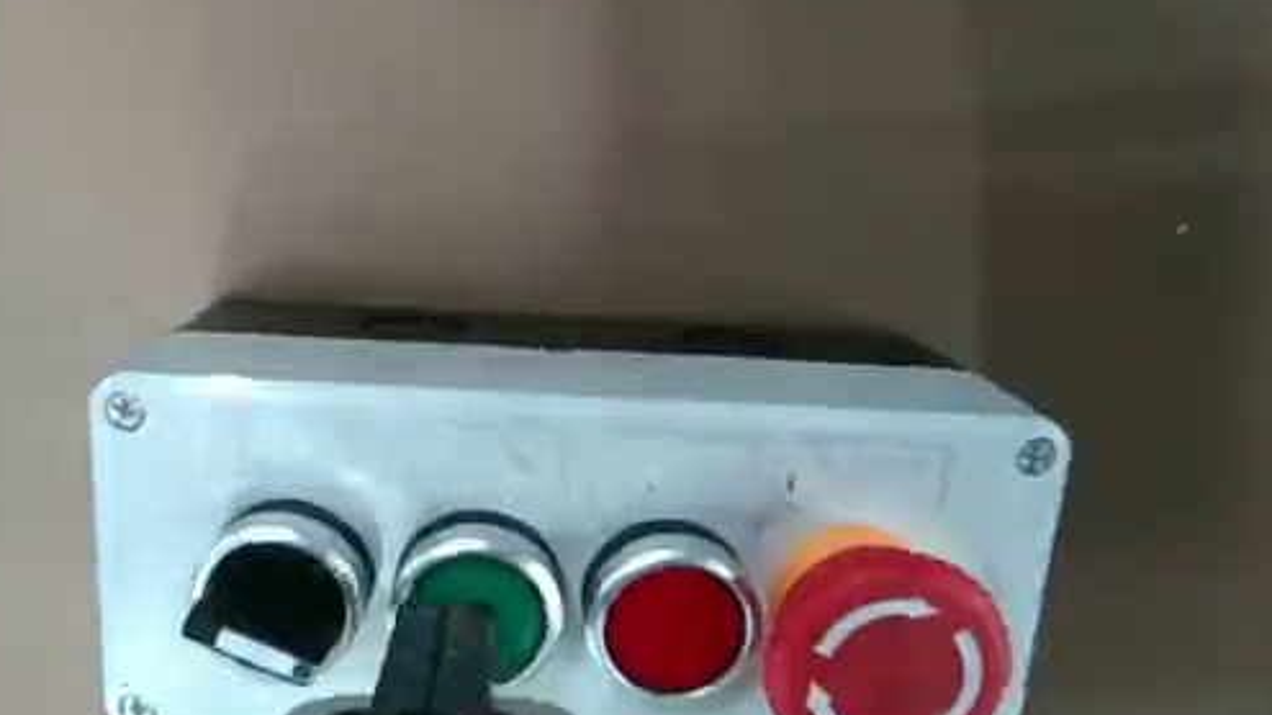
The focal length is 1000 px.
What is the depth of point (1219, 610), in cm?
24.9
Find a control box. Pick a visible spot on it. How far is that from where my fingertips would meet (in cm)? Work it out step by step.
Where the fingertips would meet: at (450, 654), depth ≈ 15.6 cm
Control box: at (751, 546), depth ≈ 17.2 cm
Ahead = object depth - fingertip depth = 17.2 - 15.6 = 1.6 cm
Right of the fingertips ≈ 5.1 cm
Down from the fingertips ≈ -1.3 cm
Total distance = sqrt(ahead^2 + right^2 + down^2) = sqrt(1.6^2 + 5.1^2 + (-1.3)^2) = 5.5 cm
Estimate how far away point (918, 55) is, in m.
0.22
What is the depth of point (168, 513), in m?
0.17
